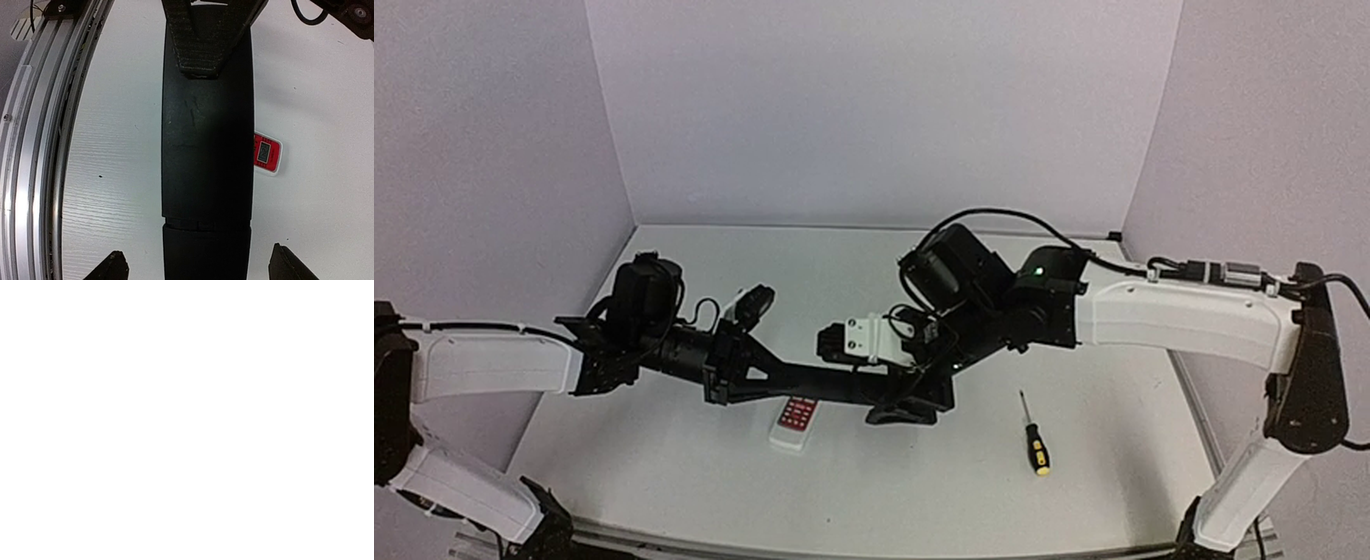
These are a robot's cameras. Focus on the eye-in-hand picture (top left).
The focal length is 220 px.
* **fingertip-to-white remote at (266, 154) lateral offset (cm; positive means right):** +9.5
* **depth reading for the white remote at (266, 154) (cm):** 28.4
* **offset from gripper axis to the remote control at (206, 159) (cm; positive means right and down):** (+0.4, -4.9)
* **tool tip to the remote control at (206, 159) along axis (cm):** 1.3
